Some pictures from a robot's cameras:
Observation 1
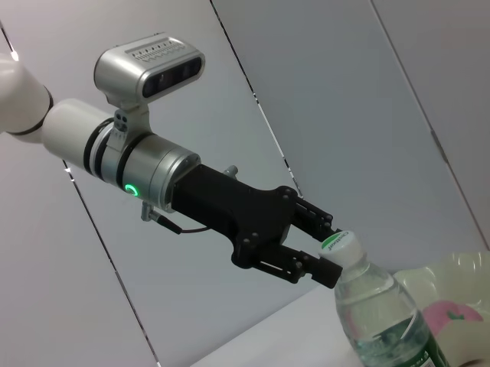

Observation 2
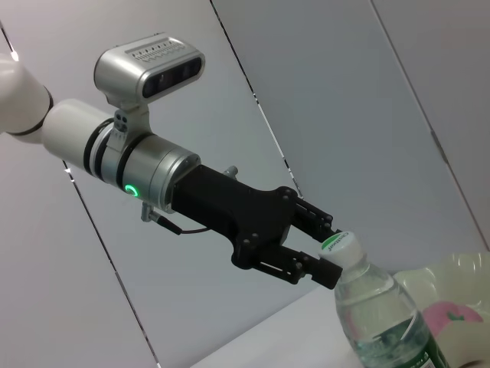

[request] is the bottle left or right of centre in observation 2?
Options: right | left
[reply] right
